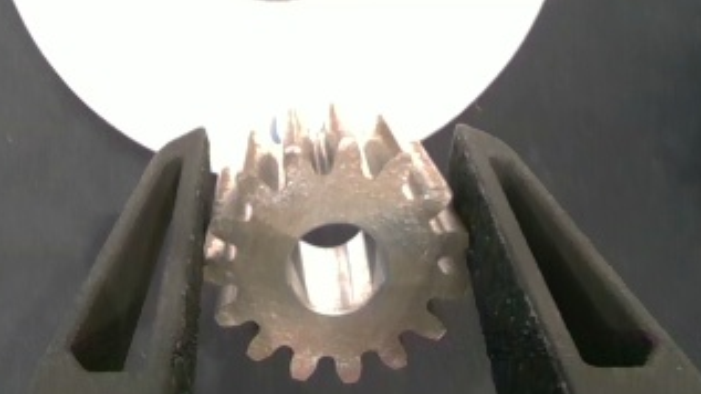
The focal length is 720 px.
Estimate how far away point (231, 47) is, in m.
0.176
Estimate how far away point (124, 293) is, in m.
0.090
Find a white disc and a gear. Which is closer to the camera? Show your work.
White disc: pixel (180, 54), depth ≈ 17.8 cm
Gear: pixel (332, 297), depth ≈ 11.5 cm
Comparison: 11.5 < 17.8
Closer: gear
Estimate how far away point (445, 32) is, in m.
0.176
